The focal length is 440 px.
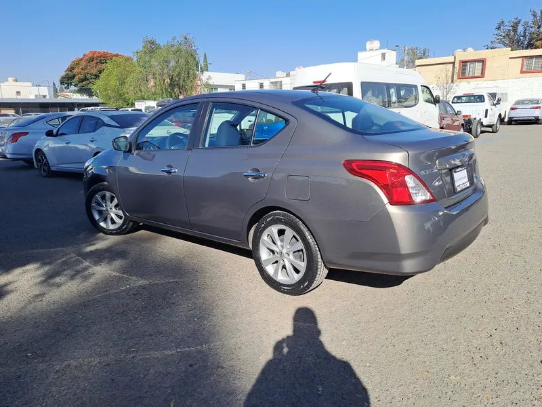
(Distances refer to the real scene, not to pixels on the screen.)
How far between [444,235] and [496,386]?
1.07 m

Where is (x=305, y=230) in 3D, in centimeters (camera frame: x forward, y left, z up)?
(345, -27, -21)

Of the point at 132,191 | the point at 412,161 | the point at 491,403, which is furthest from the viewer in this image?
the point at 132,191

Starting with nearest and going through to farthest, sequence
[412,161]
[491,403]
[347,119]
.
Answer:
[491,403]
[412,161]
[347,119]

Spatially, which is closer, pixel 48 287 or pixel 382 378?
pixel 382 378

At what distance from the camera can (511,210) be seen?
6.07 meters

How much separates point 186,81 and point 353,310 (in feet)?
136

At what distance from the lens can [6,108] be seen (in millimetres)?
60969

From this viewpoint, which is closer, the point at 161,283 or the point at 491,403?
the point at 491,403

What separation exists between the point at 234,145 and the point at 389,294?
1.89m

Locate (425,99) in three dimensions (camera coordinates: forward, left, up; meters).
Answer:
(12.70, -4.46, 3.01)

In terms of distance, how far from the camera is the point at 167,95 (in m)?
42.5

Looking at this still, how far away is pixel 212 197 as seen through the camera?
4.07 metres

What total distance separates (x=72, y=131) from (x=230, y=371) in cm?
891

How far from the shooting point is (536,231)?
5.11 metres

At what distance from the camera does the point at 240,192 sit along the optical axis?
3.82m

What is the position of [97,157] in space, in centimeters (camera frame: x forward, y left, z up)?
(563, 223, 60)

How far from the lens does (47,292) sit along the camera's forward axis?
3.97 meters

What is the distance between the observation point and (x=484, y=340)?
116 inches

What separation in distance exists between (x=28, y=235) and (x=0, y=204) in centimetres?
264

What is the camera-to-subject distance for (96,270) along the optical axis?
4445 mm

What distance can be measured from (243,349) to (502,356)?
5.43 ft
